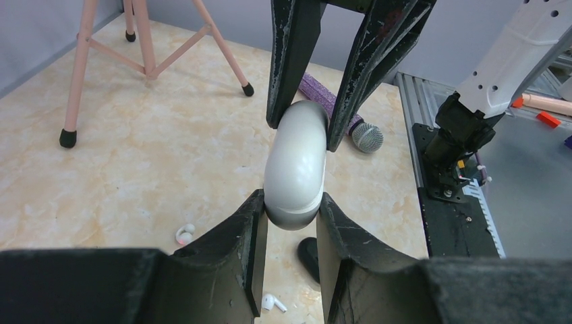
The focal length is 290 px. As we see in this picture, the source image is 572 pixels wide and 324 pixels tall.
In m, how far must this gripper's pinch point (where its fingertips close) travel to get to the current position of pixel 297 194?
0.036

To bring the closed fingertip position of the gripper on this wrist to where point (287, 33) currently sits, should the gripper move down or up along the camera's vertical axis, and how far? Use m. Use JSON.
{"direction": "up", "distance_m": 0.073}

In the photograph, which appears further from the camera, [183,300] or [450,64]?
[450,64]

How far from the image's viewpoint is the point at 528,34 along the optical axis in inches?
14.20

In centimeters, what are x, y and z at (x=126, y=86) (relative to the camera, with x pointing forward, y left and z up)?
(53.7, 30.5, 14.0)

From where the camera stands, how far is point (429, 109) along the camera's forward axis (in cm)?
69.4

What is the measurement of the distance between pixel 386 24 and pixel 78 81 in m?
0.437

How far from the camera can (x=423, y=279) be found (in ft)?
0.105

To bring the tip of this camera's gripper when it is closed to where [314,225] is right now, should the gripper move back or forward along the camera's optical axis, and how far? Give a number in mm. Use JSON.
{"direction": "forward", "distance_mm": 278}

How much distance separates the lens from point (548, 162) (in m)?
0.647

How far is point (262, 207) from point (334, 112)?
5.1 centimetres

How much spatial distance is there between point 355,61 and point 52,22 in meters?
0.705

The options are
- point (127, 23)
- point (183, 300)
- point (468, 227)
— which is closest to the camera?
point (183, 300)

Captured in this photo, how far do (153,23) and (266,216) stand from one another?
74.9 cm

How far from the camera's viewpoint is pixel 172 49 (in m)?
0.646

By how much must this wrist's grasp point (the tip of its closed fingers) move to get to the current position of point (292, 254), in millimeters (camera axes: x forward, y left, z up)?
(241, -2, -105)

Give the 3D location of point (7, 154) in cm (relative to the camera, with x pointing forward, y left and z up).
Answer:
(40.0, 39.3, 1.1)

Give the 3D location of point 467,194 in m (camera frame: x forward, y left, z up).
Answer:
(0.525, -0.321, -0.059)

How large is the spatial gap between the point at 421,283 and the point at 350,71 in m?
0.100

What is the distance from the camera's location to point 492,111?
428mm

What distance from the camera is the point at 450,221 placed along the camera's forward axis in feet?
1.573

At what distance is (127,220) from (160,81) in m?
0.305

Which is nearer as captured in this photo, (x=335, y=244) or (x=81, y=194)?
(x=335, y=244)

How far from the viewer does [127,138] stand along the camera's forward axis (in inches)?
18.10

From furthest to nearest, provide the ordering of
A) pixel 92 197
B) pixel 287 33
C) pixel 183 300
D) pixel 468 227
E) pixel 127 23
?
pixel 127 23 → pixel 468 227 → pixel 92 197 → pixel 287 33 → pixel 183 300

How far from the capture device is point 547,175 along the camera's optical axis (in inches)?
24.22

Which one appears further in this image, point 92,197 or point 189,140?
point 189,140
